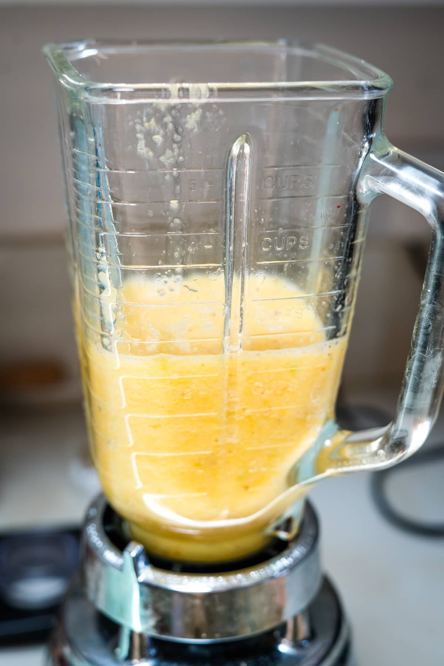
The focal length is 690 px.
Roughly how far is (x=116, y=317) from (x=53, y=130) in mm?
404

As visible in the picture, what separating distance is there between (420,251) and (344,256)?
47 centimetres

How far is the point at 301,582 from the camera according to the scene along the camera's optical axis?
15.2 inches

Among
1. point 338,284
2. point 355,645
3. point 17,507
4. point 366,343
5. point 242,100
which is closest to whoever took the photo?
point 242,100

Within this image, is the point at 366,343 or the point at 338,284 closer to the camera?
the point at 338,284

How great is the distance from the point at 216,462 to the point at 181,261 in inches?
4.2

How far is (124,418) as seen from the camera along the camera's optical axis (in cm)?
35

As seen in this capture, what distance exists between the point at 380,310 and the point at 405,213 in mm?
112

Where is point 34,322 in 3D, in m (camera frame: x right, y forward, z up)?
(-0.20, 0.74, 0.01)

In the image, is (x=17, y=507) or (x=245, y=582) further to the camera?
(x=17, y=507)

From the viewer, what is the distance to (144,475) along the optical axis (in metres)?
0.36

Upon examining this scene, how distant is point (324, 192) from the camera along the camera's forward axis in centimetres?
31

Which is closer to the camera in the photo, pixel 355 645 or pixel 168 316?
pixel 168 316

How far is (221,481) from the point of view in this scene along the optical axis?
0.36m

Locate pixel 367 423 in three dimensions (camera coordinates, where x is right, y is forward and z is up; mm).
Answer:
(156, 743, -98)

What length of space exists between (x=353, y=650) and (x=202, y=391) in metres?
0.24

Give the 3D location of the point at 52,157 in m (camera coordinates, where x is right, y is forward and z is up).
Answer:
(-0.17, 0.69, 0.17)

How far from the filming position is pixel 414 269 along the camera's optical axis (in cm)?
78

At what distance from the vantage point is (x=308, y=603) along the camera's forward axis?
0.40 m

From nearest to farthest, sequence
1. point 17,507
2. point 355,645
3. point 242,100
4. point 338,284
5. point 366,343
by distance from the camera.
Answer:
point 242,100
point 338,284
point 355,645
point 17,507
point 366,343

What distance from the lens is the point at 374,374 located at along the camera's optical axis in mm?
814

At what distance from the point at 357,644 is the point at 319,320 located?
302mm

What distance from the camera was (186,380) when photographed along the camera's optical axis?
33 cm
